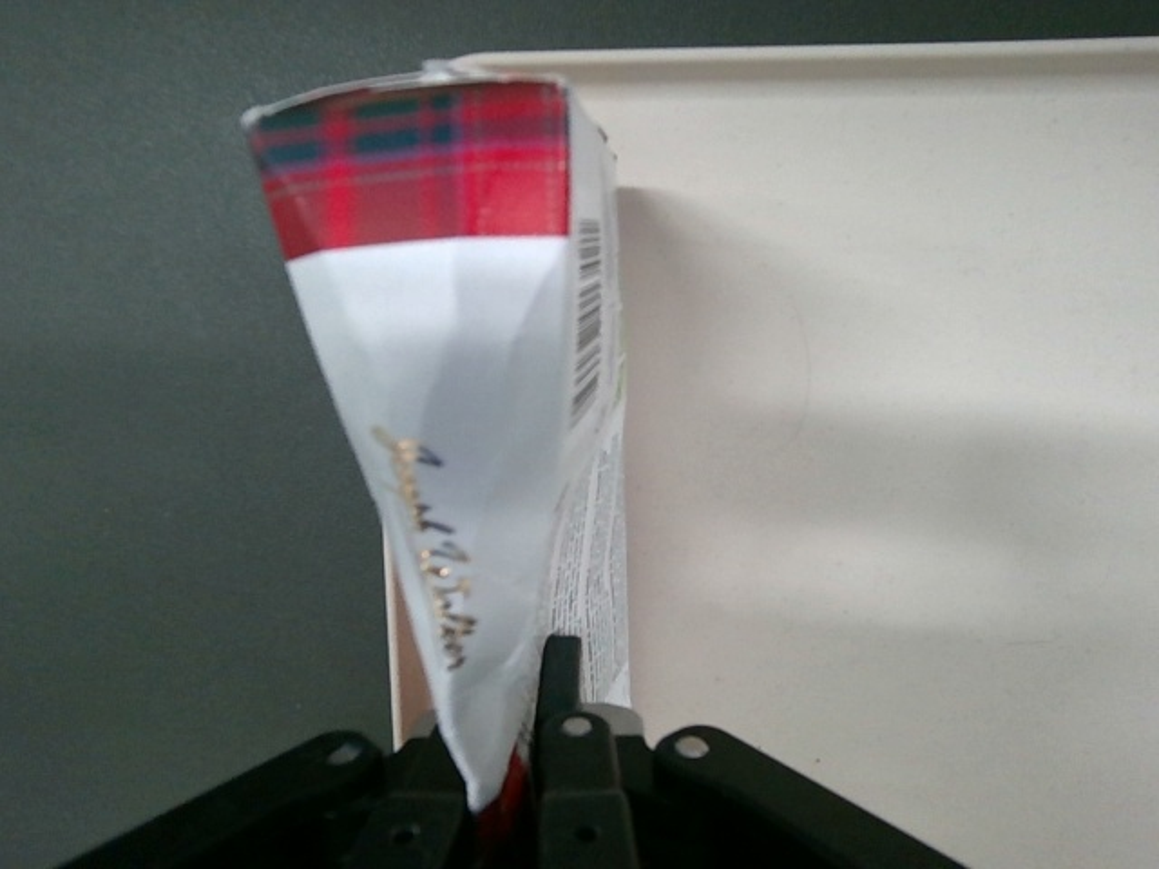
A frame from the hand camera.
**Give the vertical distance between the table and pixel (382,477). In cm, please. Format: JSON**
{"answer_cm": 12.2}

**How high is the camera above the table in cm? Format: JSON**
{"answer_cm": 20.6}

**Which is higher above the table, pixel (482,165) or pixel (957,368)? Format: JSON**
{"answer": "pixel (482,165)"}

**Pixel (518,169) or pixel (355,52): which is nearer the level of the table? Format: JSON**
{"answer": "pixel (355,52)"}

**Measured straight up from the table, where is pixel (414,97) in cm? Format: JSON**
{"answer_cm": 12.0}

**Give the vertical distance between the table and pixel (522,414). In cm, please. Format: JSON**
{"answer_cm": 11.9}

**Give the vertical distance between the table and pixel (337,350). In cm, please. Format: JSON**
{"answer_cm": 12.2}

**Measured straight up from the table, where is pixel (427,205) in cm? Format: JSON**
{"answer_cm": 12.2}

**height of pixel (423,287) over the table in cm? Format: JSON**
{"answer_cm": 12.3}

